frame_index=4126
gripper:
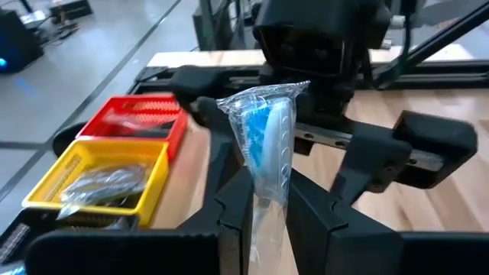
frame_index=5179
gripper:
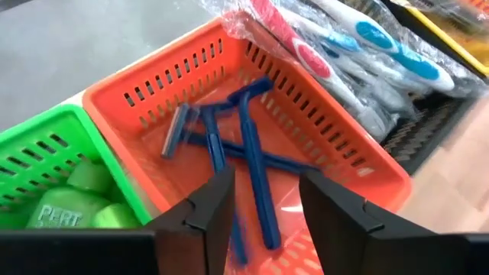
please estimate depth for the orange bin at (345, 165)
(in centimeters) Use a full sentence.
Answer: Seen from the camera, the orange bin at (345, 165) lies at a depth of 16.4 centimeters.
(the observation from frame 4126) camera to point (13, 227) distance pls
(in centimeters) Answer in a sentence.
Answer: The distance between the camera and point (13, 227) comes out to 28.4 centimeters.
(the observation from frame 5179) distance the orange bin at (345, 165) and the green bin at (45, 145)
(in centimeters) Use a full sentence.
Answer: A straight line from the orange bin at (345, 165) to the green bin at (45, 145) would be 17.6 centimeters long.
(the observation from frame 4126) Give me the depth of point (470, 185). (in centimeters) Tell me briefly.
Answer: The depth at point (470, 185) is 32.4 centimeters.
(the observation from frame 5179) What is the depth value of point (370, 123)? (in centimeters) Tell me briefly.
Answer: Point (370, 123) lies at roughly 18.1 centimeters from the camera.
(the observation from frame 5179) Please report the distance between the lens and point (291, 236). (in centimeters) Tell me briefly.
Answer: Looking through the camera, point (291, 236) is about 17.0 centimeters away.
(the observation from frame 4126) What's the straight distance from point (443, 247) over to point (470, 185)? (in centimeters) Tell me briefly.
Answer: From point (443, 247) to point (470, 185) it is 39.8 centimeters.
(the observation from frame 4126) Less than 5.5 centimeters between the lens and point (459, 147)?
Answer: no
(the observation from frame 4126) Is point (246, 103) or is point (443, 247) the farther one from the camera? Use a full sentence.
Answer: Given point (246, 103) and point (443, 247), the farther one from the lens is point (246, 103).
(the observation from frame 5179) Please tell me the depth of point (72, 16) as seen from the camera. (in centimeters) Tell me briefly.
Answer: The distance between the lens and point (72, 16) is 120.4 centimeters.
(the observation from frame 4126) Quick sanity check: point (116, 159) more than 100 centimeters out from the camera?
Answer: no
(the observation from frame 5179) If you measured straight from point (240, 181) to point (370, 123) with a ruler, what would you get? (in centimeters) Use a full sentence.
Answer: A string stretched from point (240, 181) to point (370, 123) would measure 10.4 centimeters.
